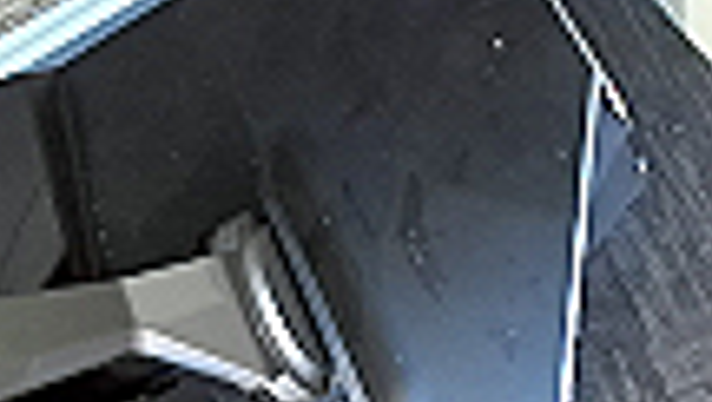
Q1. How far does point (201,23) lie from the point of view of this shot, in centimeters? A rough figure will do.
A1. 52 cm.

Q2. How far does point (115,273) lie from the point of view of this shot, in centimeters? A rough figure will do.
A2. 48 cm.

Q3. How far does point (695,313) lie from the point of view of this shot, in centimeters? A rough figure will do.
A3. 64 cm.

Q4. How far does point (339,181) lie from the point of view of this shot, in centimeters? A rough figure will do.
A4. 42 cm.

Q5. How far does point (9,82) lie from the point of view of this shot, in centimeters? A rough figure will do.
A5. 52 cm.

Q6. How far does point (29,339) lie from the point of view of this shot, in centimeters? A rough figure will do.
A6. 19 cm.

